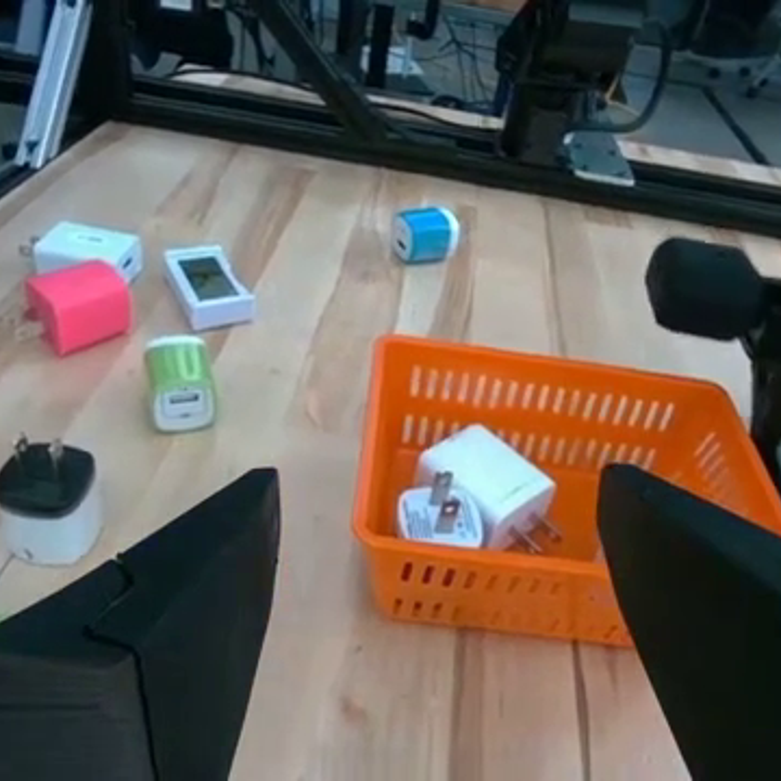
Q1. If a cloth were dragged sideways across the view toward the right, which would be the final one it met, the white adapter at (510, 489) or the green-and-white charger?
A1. the white adapter

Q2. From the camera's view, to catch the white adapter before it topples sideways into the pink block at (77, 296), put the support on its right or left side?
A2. left

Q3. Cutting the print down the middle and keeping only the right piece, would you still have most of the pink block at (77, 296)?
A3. no

